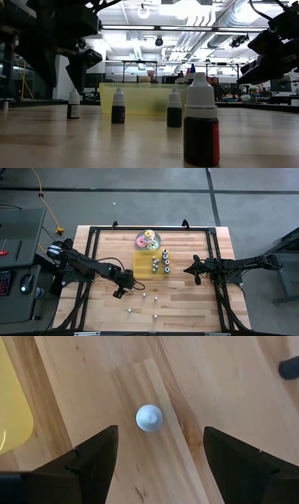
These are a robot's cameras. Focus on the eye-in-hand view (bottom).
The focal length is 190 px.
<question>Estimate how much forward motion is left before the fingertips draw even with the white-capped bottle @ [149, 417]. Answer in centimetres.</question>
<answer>0.6</answer>
